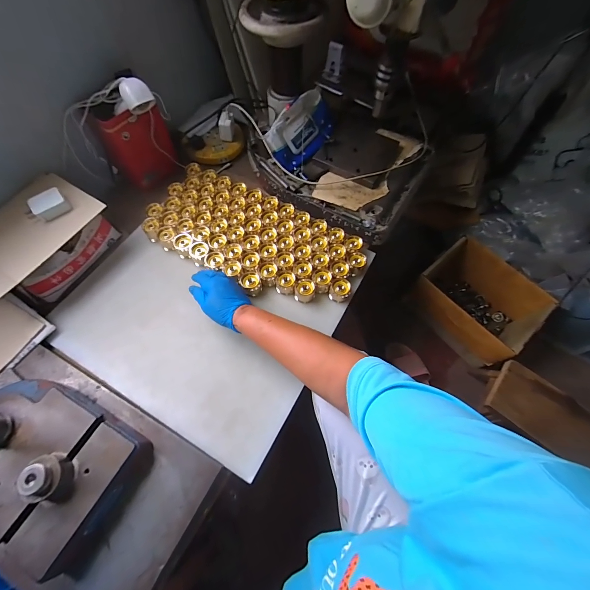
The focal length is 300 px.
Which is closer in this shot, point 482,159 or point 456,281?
point 482,159

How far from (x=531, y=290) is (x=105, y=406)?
1072mm

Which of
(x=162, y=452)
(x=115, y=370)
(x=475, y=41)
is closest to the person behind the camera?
(x=162, y=452)

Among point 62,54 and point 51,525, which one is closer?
point 51,525

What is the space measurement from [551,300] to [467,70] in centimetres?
70.9

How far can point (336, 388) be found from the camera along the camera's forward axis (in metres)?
0.40

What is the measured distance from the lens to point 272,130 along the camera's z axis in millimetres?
661

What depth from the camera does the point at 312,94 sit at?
684 millimetres

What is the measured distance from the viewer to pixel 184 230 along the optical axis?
0.65m

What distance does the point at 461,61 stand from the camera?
0.84 m

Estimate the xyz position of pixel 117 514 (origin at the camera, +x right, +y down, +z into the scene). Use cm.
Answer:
(-25.4, 31.3, 42.4)

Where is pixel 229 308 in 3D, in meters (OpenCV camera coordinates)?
(-0.113, 0.023, 0.510)

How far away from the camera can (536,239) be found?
0.92 meters

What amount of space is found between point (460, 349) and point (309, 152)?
29.15 inches

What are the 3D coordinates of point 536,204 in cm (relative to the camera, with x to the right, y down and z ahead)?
(76.2, -28.5, 93.7)

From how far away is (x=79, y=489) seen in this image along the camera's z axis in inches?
15.89

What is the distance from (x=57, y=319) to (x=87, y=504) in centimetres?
34.9

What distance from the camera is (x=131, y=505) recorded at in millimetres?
431

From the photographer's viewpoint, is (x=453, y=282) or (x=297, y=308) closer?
(x=297, y=308)

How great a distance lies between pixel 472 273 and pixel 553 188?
0.32 meters

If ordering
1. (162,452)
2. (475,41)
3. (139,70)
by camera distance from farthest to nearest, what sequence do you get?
(475,41), (139,70), (162,452)

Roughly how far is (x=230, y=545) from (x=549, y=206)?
1.32m

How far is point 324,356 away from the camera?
410 millimetres
